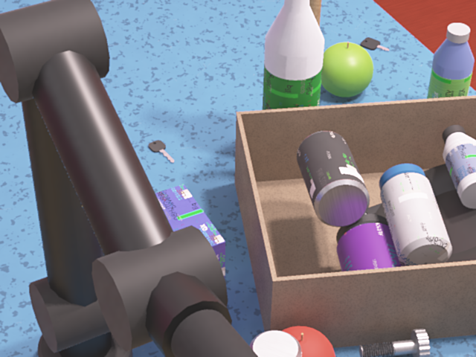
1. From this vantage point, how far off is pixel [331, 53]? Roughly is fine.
~165cm.
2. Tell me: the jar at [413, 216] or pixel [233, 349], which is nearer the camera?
Pixel [233, 349].
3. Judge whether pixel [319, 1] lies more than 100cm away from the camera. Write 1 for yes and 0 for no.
1
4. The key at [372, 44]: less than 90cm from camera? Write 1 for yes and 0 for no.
0
